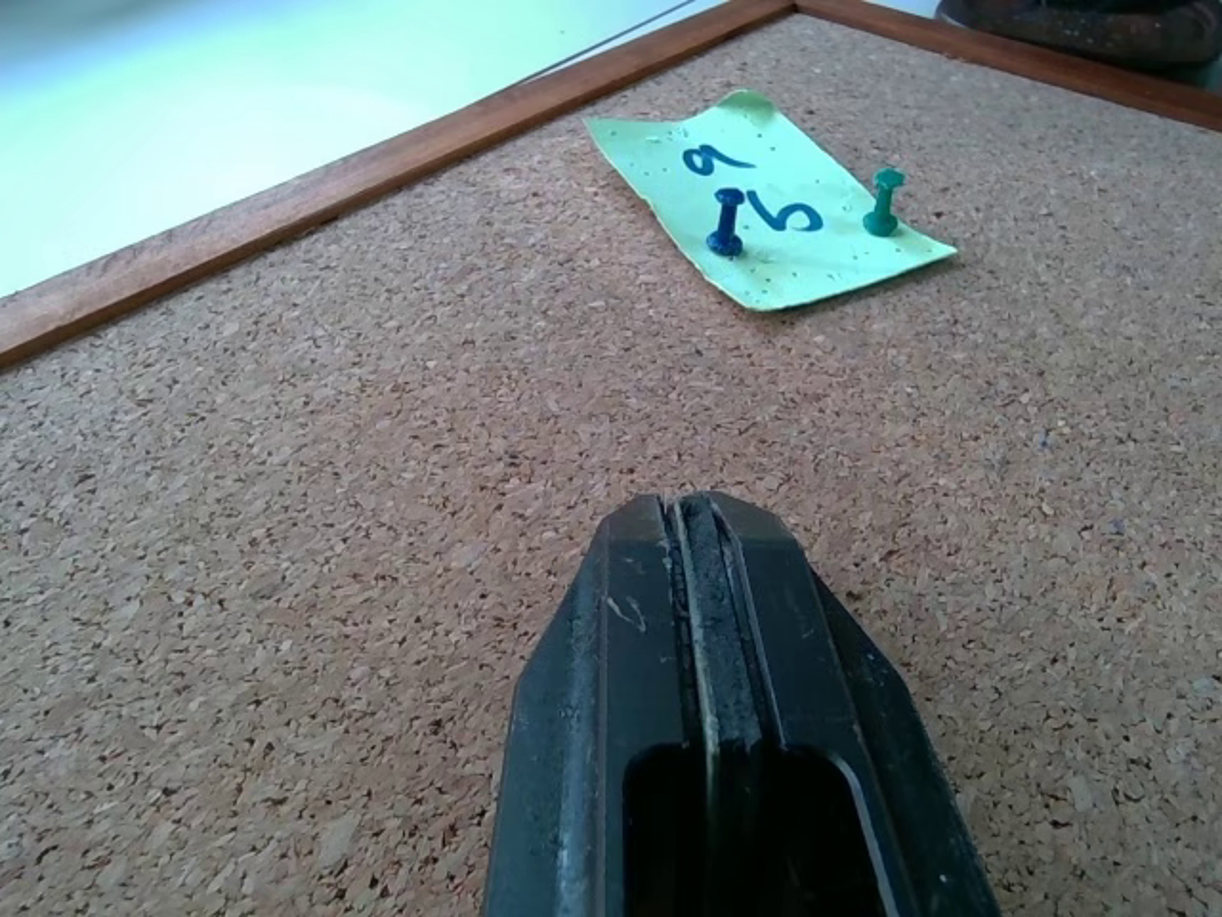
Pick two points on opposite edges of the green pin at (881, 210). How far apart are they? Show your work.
Actual size ≈ 1.4 cm
Edge pixels: (877, 236), (889, 166)
Size in the image = √((889 - 877)² + (236 - 166)²) = 71 px
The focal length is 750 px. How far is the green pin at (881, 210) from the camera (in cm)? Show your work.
Depth = focal length × actual size / size in the image = 750 × 1.4 / 71 = 14.8 cm
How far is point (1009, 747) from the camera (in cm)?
9.1
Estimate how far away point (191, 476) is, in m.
0.118
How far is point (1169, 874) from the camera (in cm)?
8.2
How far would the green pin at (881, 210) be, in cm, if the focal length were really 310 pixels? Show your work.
Depth = focal length × actual size / size in the image = 310 × 1.4 / 71 = 6.1 cm
